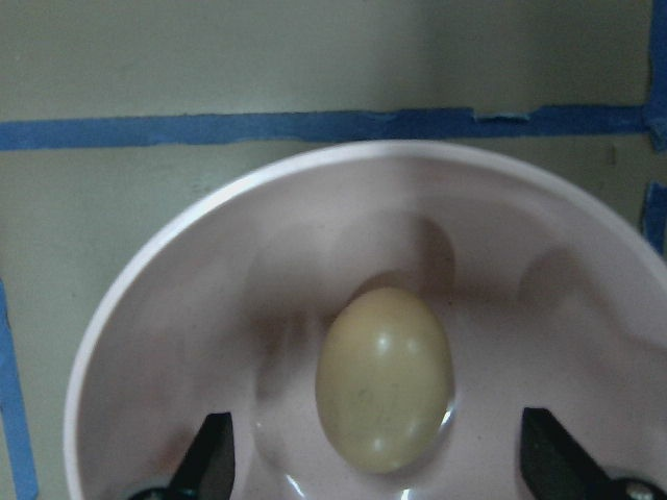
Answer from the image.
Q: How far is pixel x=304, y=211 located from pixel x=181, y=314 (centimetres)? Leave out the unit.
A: 4.6
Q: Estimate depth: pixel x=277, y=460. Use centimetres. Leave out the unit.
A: 17.5
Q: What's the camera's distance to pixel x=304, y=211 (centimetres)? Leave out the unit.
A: 14.0
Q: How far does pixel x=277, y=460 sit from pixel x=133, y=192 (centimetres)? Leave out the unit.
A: 10.9
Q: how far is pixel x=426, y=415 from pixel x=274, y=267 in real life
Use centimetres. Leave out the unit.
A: 6.6
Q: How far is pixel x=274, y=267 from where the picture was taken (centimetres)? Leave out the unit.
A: 15.8
